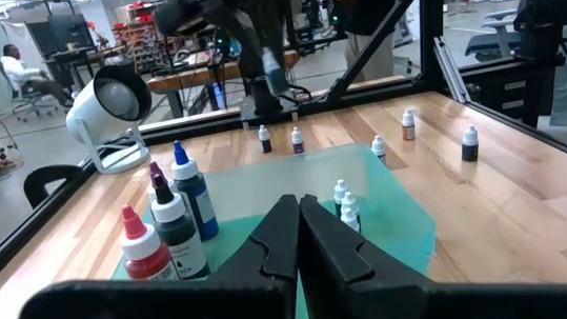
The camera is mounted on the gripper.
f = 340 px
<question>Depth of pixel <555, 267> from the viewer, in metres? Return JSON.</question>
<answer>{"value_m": 0.290}</answer>
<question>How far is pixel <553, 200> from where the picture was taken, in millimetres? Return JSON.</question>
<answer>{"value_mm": 369}</answer>
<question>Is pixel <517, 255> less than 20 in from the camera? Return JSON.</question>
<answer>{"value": true}</answer>
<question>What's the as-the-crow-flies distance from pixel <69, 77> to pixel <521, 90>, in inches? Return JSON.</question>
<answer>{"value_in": 178.9}</answer>
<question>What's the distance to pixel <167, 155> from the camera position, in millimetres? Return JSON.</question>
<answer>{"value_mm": 709}</answer>
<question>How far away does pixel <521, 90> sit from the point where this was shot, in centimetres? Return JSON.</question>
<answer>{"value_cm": 81.5}</answer>
